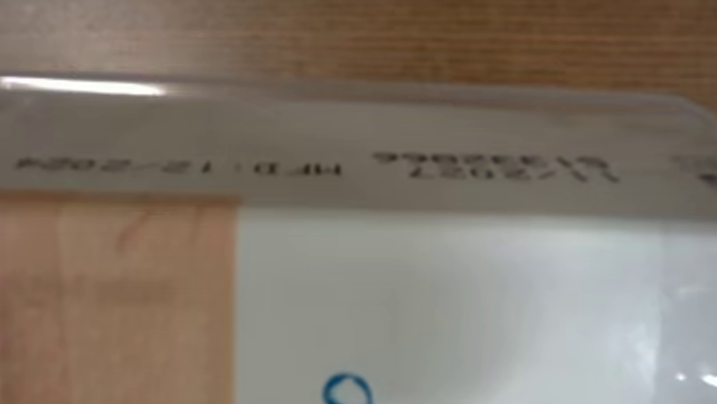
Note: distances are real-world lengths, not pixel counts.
A straight line from the spot at (260, 91) to the spot at (527, 75) would be 10cm long.
The camera sees the spot at (527, 75) at a depth of 21cm.
From the viewpoint of this photo, the spot at (552, 57) is 21cm away.
Out of the spot at (159, 18) and the spot at (632, 111), the one further from the camera is the spot at (159, 18).
As the crow flies, the spot at (632, 111) to the spot at (159, 18) is 18cm.
The segment joining the spot at (552, 57) and the spot at (321, 9) has a length of 9cm.
The spot at (157, 0) is at a depth of 23cm.
